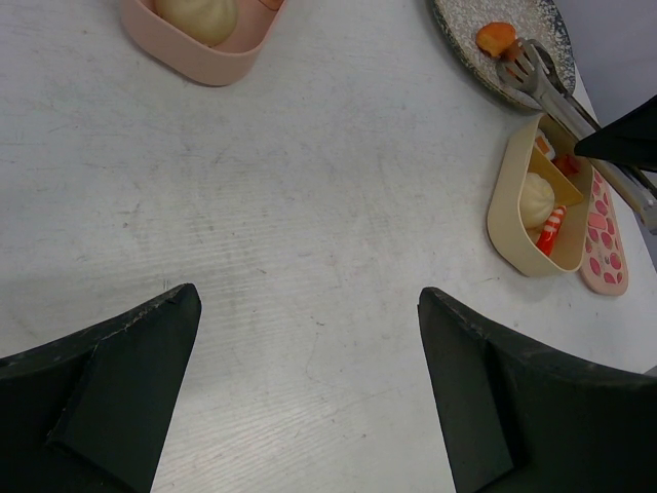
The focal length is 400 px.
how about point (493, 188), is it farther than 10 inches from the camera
Yes.
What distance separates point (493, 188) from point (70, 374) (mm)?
441 millimeters.
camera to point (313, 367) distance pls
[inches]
11.4 inches.
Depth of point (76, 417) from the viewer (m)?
0.078 meters.
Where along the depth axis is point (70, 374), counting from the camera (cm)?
7.6 centimeters.
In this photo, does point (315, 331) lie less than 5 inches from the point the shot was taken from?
No.
